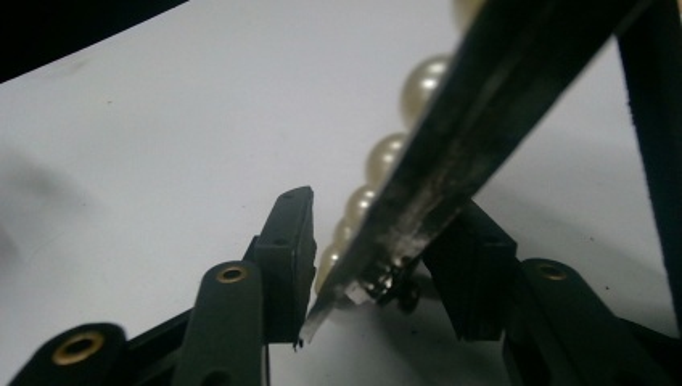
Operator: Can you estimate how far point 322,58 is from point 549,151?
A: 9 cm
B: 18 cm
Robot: B
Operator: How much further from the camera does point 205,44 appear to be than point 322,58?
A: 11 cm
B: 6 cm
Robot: B
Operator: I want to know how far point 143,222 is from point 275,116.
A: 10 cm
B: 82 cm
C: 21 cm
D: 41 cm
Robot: A
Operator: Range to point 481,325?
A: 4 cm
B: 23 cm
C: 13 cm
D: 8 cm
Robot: D
